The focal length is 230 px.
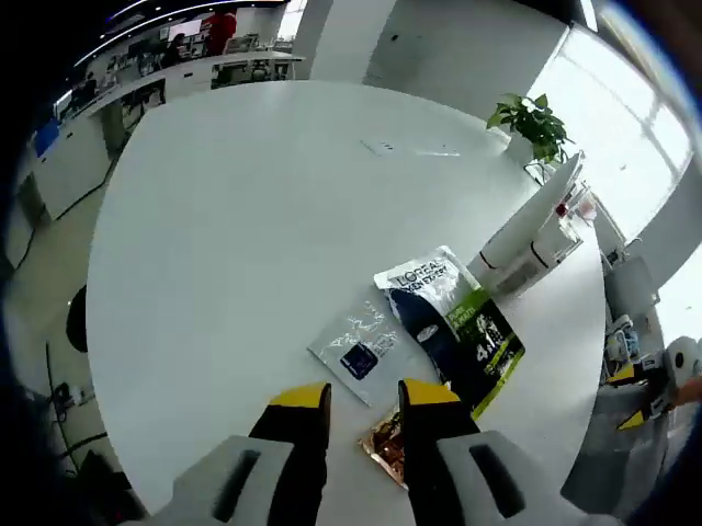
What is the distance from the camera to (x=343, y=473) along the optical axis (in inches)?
4.61

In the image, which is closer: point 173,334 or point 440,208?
point 173,334

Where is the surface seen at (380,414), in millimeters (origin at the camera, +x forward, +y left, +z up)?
(148, -13, -100)

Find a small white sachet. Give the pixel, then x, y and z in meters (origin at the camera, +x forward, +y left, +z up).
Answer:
(359, 345), at (0.172, 0.002, -0.052)

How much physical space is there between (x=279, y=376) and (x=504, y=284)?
0.226 m

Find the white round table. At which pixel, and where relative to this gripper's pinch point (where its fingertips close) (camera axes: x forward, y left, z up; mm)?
[242, 218], offset (82, 117, 110)

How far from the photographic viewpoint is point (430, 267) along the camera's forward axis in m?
0.234

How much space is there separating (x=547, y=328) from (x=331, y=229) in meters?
0.318

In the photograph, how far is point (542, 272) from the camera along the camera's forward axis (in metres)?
0.177

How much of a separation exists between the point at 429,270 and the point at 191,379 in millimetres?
236

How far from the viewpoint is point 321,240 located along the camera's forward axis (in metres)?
0.217

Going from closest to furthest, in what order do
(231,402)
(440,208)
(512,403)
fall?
(231,402), (512,403), (440,208)

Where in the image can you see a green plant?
(533, 123)

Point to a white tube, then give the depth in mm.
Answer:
[527, 225], 164 mm

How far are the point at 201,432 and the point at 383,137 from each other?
0.505 meters

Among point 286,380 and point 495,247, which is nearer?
point 286,380

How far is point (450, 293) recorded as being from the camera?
0.219 m

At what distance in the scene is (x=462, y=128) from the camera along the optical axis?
705mm

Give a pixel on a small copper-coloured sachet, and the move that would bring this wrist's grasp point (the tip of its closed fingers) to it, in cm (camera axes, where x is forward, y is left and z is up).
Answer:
(386,439), offset (1.2, -2.0, -6.6)

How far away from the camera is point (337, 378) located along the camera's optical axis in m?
0.156

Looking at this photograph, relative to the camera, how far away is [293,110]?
386 millimetres

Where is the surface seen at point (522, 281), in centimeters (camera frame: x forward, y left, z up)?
(19.5, -16.3, -0.3)
